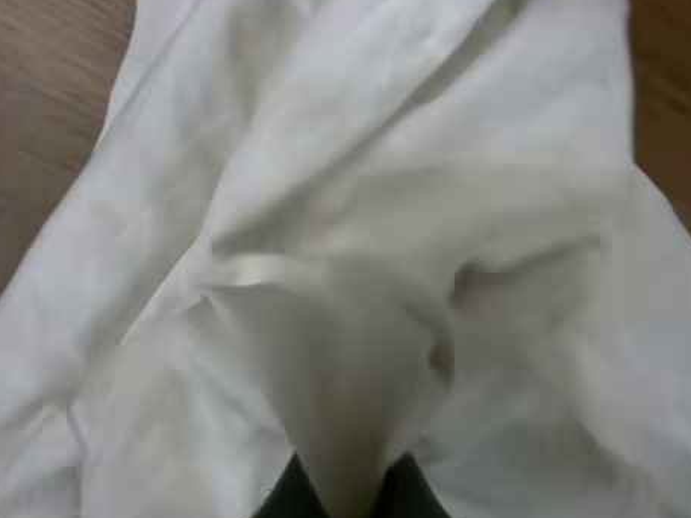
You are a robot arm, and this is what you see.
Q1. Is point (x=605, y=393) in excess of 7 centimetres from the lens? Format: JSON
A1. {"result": true}

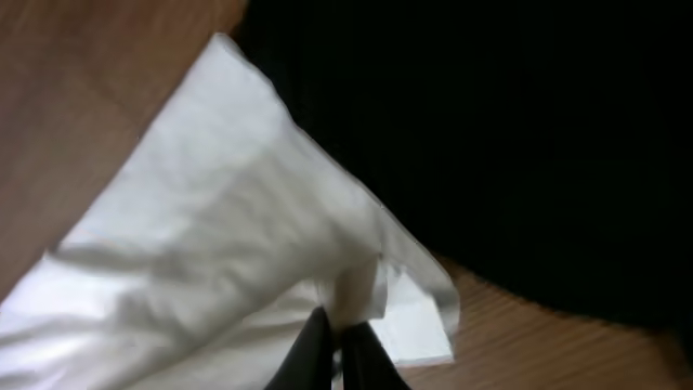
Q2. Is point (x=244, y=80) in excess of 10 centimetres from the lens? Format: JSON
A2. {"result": true}

